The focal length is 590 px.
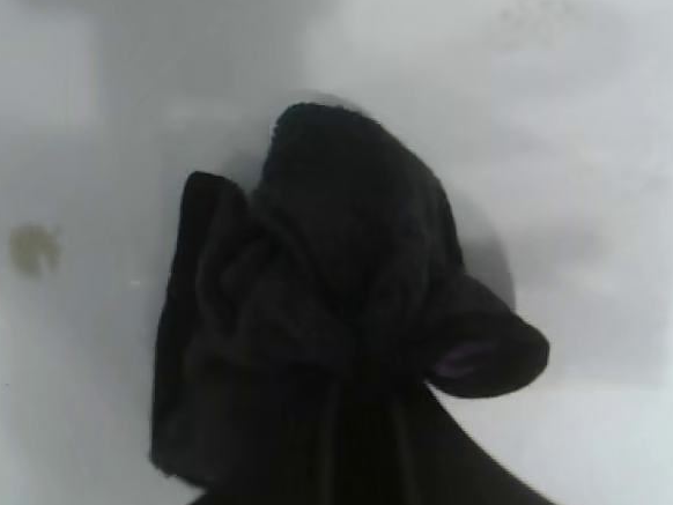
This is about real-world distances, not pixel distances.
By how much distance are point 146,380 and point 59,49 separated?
9.6 cm

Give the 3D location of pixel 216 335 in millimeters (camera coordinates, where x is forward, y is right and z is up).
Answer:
(117, -23, -16)

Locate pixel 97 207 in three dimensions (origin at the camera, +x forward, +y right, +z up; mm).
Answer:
(166, -66, 13)

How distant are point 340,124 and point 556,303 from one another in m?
0.067

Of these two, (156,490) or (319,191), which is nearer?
(319,191)

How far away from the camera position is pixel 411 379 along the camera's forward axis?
0.339 feet

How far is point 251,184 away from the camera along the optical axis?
0.149 metres

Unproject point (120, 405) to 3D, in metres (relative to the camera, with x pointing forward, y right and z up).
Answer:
(0.187, -0.066, -0.047)

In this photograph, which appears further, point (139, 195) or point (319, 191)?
point (139, 195)

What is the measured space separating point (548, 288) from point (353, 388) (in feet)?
0.215

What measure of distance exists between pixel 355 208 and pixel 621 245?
6.6 cm

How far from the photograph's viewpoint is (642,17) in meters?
0.124

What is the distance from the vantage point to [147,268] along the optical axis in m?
0.167

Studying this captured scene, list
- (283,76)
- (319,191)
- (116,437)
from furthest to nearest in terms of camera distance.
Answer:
(116,437) > (283,76) > (319,191)

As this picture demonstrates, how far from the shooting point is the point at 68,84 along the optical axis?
0.518ft

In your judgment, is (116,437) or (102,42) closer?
(102,42)

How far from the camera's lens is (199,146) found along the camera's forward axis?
152 mm

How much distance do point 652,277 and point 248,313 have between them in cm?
9.3

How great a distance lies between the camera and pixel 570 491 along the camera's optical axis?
153 millimetres

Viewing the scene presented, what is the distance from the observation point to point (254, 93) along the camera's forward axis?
14.5cm

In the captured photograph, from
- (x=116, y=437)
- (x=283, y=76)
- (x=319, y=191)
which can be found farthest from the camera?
(x=116, y=437)

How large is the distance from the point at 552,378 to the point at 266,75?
0.333ft

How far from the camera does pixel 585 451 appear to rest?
5.91 inches
